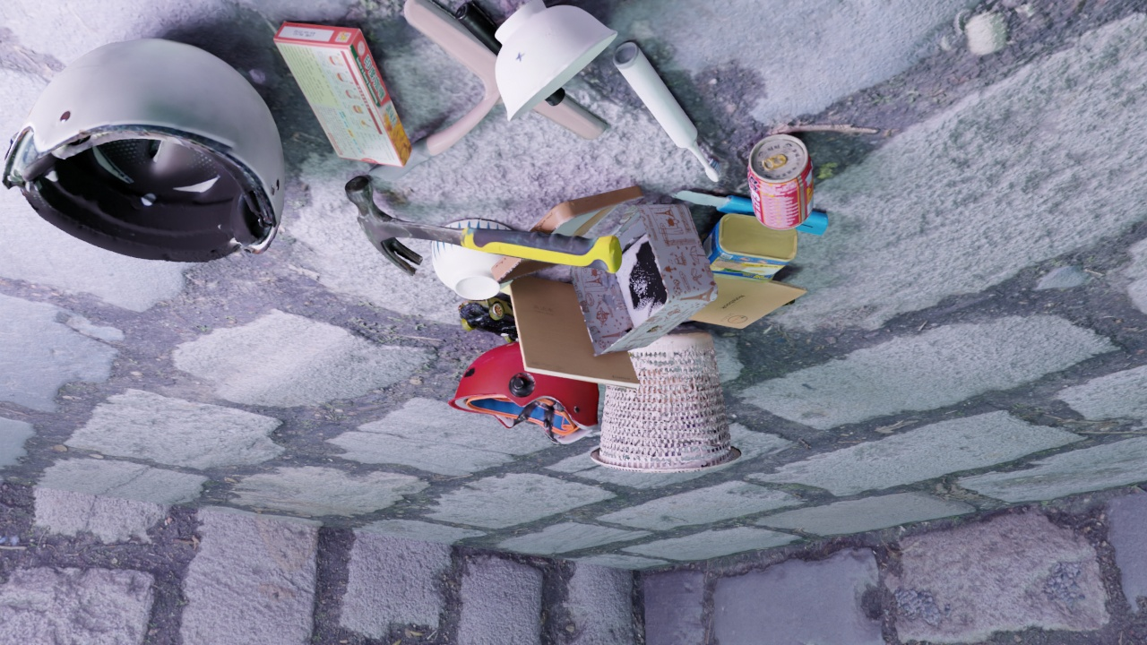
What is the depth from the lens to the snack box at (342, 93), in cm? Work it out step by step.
Edge pixels: (312, 24), (392, 166)
Real span across the view ~ 15.4 cm
Span in the image = sqrt((392 - 312)**2 + (166 - 24)**2) = 163 px
Focal length ~ 820 px
Distance from the camera = focal length * real span / span in the image = 820 * 15.4 / 163 = 77.5 cm
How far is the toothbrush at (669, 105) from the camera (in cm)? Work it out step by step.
Edge pixels: (619, 45), (716, 181)
Real span across the view ~ 16.8 cm
Span in the image = sqrt((716 - 619)**2 + (181 - 45)**2) = 167 px
Distance from the camera = focal length * real span / span in the image = 820 * 16.8 / 167 = 82.5 cm
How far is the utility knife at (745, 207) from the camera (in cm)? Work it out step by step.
Edge pixels: (672, 196), (828, 224)
Real span across the view ~ 18.8 cm
Span in the image = sqrt((828 - 672)**2 + (224 - 196)**2) = 158 px
Distance from the camera = focal length * real span / span in the image = 820 * 18.8 / 158 = 97.6 cm
